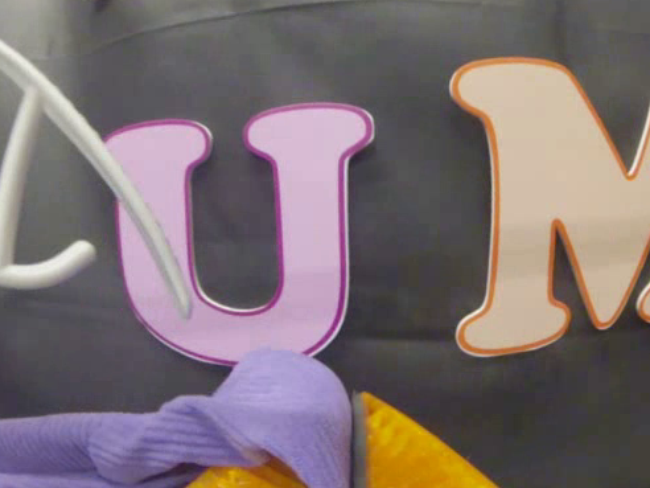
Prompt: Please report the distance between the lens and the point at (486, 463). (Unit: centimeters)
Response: 39.1 centimeters

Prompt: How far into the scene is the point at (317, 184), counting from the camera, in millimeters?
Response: 390 millimeters

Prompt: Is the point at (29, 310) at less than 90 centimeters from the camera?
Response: yep

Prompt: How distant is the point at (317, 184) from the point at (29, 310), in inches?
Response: 15.5 inches

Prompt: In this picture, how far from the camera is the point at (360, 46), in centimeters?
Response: 36.9 centimeters

